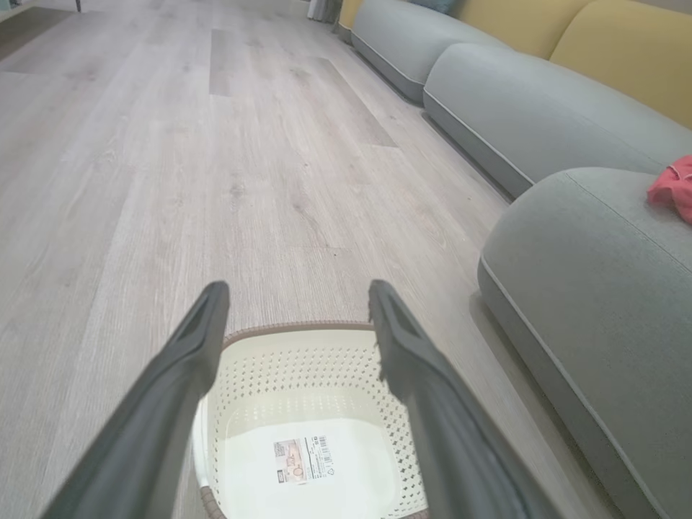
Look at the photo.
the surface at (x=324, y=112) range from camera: 1.573 m
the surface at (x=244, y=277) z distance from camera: 0.724 m
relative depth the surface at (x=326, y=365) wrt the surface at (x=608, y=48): -1.041 m
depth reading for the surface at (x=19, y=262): 0.598 m
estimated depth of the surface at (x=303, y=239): 0.870 m
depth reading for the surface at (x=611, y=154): 0.972 m
